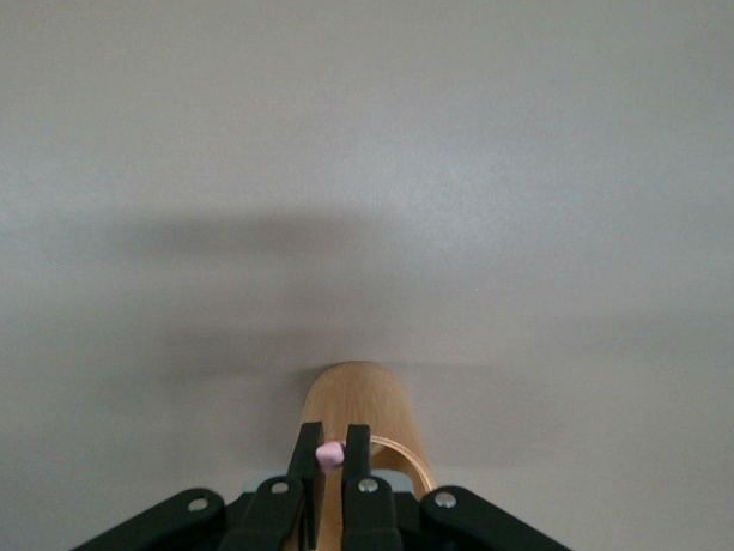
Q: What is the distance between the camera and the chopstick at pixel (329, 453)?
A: 141 millimetres
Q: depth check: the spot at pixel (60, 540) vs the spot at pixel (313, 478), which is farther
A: The spot at pixel (60, 540)
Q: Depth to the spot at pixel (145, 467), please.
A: 357 millimetres
